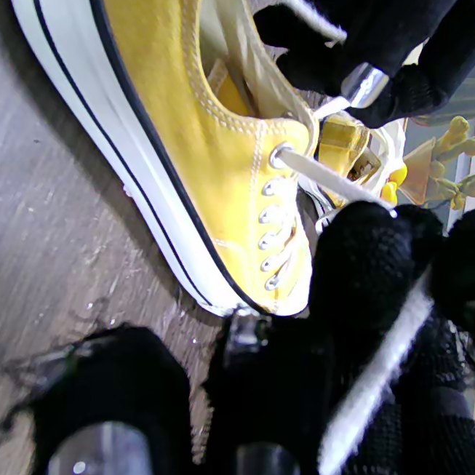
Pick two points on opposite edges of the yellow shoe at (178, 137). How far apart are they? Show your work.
Physical size ≈ 7.5 cm
Endpoints: (118, 175), (280, 74)
Size in the image = √((280 - 118)² + (175 - 74)²) = 191 px
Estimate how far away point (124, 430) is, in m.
0.057
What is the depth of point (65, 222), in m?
0.144
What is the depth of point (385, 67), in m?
0.134
